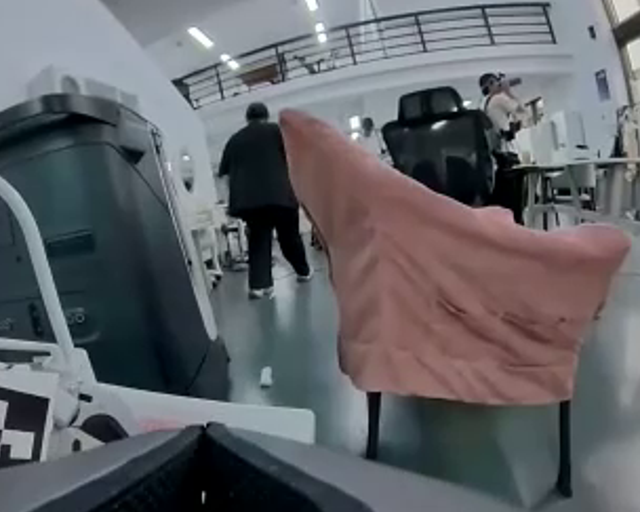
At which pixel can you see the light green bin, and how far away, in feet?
This photo doesn't show any light green bin.
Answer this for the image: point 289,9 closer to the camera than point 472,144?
No.
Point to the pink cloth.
441,274
